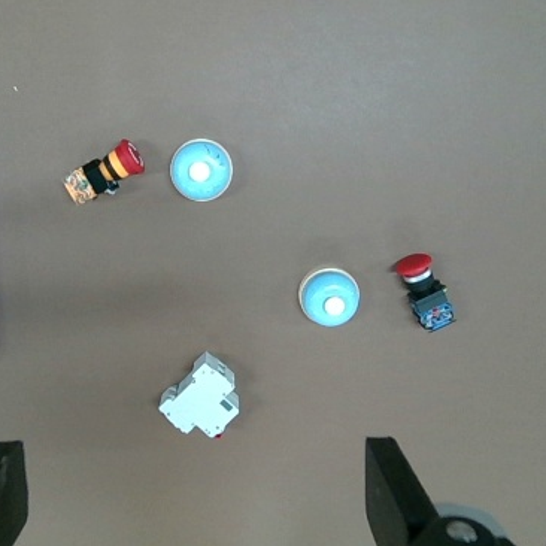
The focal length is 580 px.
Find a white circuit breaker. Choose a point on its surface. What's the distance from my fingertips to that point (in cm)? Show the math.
Where the fingertips would meet: pixel (195, 449), depth ≈ 16.4 cm
White circuit breaker: pixel (205, 402), depth ≈ 61.2 cm
Forward = object depth - fingertip depth = 61.2 - 16.4 = 44.8 cm
Right of the fingertips ≈ -1.9 cm
Down from the fingertips ≈ 11.3 cm
Total distance = sqrt(forward^2 + right^2 + down^2) = sqrt(44.8^2 + (-1.9)^2 + 11.3^2) = 46.2 cm
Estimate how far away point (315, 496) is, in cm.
67.2
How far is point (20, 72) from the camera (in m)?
0.582
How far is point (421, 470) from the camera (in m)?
0.667
